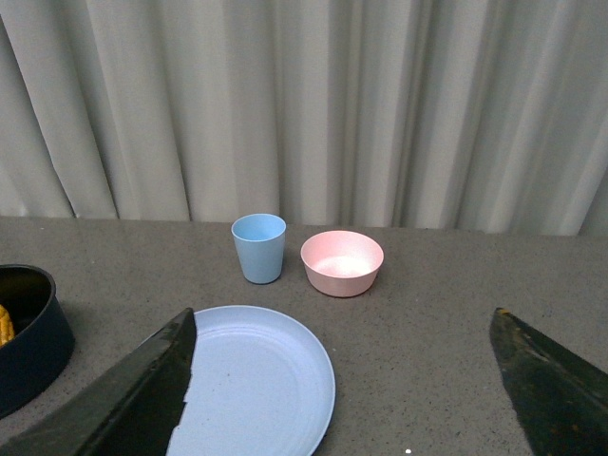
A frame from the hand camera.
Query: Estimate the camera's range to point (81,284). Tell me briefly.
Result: The camera sees point (81,284) at a depth of 56.5 centimeters.
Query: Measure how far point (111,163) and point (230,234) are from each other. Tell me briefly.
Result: The 3D distance between point (111,163) and point (230,234) comes to 25.5 centimeters.
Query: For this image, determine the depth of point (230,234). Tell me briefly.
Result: In camera coordinates, point (230,234) has a depth of 68.4 centimeters.
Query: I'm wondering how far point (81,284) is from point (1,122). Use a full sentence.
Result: The real-world distance between point (1,122) and point (81,284) is approximately 32.7 centimeters.
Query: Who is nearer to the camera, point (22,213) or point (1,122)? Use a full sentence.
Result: Comparing point (22,213) with point (1,122), the nearer to the camera is point (1,122).
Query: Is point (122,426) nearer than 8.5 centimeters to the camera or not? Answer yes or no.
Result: Yes.
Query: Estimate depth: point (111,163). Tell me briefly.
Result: The image puts point (111,163) at a depth of 69.0 centimeters.
